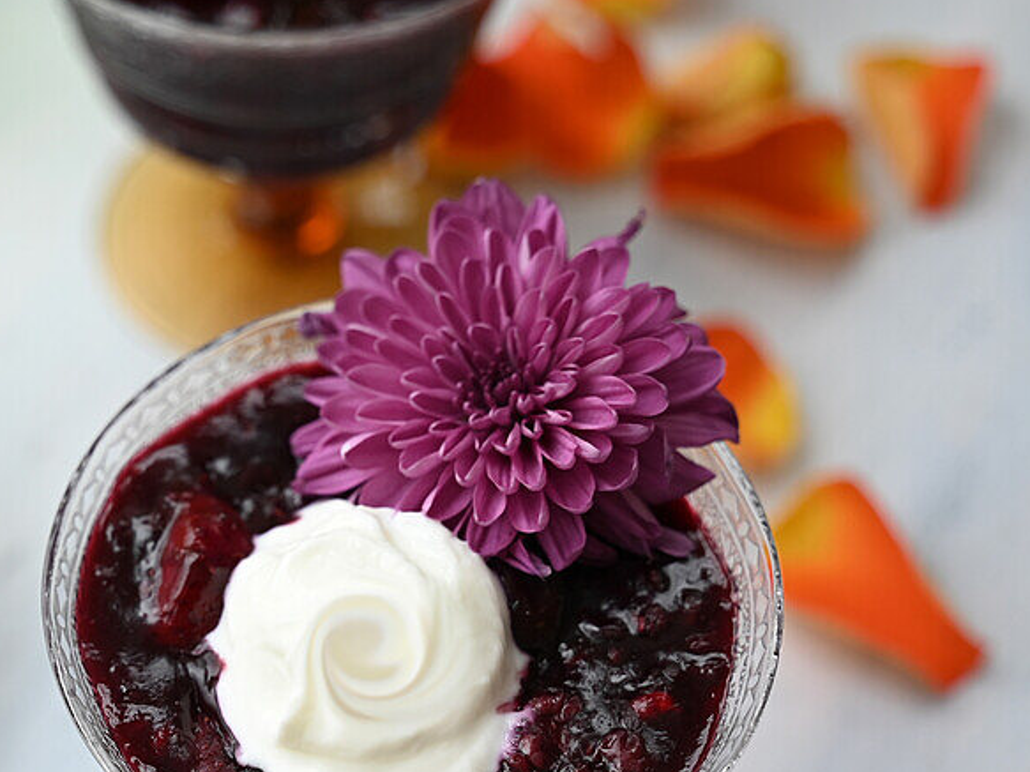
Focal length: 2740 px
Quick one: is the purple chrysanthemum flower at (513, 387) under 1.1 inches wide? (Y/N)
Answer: N.
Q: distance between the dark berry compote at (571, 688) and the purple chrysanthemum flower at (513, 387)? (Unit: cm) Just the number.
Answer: 3.8
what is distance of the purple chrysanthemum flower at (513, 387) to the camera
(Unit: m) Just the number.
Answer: 0.337
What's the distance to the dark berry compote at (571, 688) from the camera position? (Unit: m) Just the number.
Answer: 0.339
